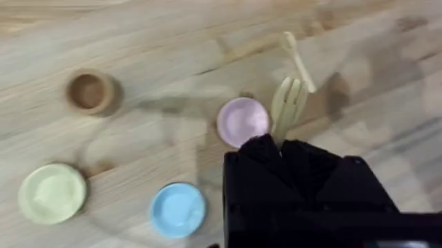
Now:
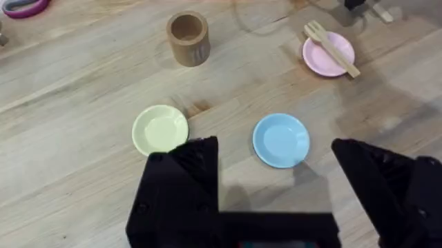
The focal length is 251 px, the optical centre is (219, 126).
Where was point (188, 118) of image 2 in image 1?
[89, 178]
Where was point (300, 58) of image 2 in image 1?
[215, 122]
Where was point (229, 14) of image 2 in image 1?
[149, 58]
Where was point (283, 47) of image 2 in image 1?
[201, 107]
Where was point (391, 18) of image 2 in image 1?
[313, 89]
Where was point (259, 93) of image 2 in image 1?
[167, 156]
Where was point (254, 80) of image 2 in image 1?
[164, 142]
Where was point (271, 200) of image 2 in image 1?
out of view
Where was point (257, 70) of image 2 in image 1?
[170, 130]
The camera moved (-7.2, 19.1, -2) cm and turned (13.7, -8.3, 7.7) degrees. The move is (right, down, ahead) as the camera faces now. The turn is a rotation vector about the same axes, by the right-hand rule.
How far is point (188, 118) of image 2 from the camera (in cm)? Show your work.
In image 1: (89, 178)
Lens distortion: small
Corrected for the turn = (89, 178) rotated by (-13.7, 8.3, -7.7) degrees = (135, 255)
Parallax in y = 255 - 118 = 137 px
Pixels from centre = 255 - 126 = 129 px
Depth = (focal length × move down - pixels from centre × move ahead) / parallax = (251 × 19.1 - 129 × (-2)) / 137 = (4794.1 - (-258)) / 137 = 5052.1 / 137 = 36.9 cm
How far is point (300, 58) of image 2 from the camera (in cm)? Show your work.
In image 1: (215, 122)
Lens distortion: small
Corrected for the turn = (215, 122) rotated by (-13.7, 8.3, -7.7) degrees = (256, 181)
Parallax in y = 181 - 58 = 123 px
Pixels from centre = 181 - 126 = 55 px
Depth = (focal length × move down - pixels from centre × move ahead) / parallax = (251 × 19.1 - 55 × (-2)) / 123 = (4794.1 - (-110)) / 123 = 4904.1 / 123 = 39.9 cm
